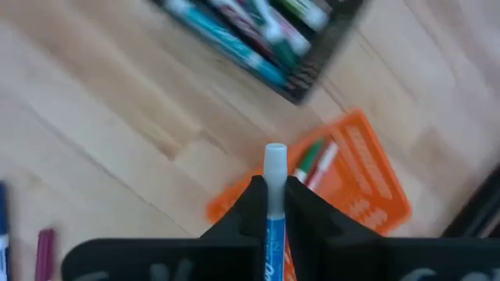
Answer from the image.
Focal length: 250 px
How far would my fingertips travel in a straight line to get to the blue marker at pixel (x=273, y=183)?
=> 0.4 inches
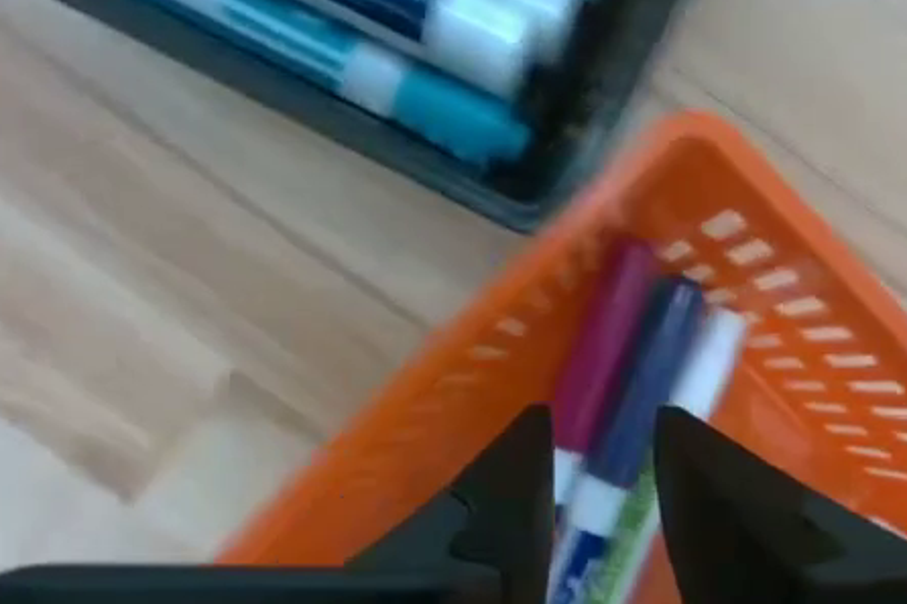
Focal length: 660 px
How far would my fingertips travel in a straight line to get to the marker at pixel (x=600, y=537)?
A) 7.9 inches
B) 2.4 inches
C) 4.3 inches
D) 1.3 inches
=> D
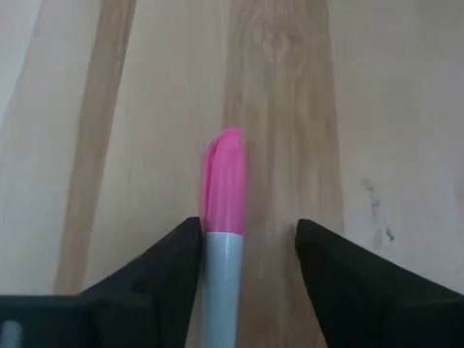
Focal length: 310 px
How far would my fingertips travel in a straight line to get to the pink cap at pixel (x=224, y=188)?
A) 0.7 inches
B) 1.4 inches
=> A
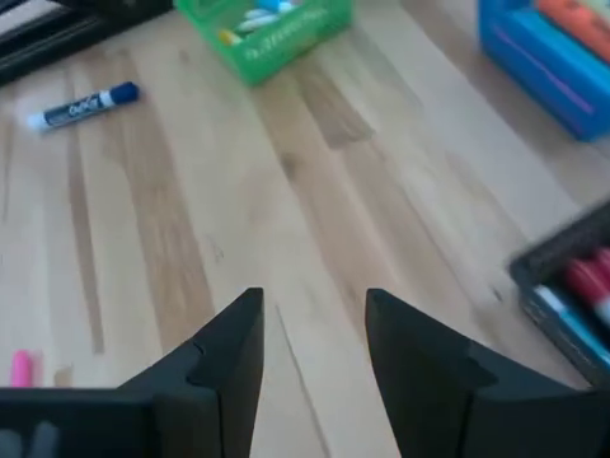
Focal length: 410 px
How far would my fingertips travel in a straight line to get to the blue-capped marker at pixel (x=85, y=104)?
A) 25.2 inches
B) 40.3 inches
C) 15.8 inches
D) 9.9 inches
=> C
